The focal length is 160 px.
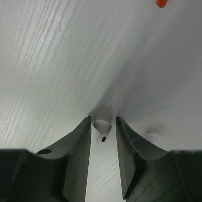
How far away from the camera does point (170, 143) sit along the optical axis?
6.27 inches

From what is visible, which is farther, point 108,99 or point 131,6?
point 108,99

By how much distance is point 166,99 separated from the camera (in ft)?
0.450

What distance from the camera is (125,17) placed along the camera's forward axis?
110 mm

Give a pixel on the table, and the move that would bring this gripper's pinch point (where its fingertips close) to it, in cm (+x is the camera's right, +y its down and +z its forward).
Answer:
(34, 50), offset (-5.2, -5.5, -2.5)

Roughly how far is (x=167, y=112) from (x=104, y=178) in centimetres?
10.8

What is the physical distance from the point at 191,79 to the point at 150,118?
0.155ft

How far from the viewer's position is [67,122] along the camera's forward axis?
15.5cm

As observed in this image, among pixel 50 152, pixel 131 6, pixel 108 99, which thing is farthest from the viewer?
pixel 108 99

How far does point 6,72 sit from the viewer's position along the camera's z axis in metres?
0.134

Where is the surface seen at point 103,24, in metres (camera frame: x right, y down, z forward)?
(0.002, -0.053, 0.113)

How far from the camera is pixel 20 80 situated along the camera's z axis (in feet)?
0.450

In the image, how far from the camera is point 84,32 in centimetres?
11.6

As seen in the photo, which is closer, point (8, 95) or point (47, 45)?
point (47, 45)

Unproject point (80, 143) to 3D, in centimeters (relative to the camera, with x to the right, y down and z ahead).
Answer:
(-1.1, 2.4, 9.1)

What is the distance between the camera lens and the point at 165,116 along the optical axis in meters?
0.145

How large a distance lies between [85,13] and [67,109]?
80 mm

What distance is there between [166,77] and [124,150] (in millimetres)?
72
